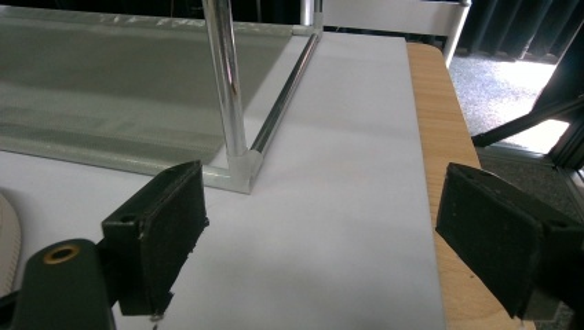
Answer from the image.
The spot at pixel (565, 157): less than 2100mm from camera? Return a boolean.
True
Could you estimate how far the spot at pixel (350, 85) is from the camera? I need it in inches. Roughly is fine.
11
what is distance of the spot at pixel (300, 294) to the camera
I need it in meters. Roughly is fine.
0.13
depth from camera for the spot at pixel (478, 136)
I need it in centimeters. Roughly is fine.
104
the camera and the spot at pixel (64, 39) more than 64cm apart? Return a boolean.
False
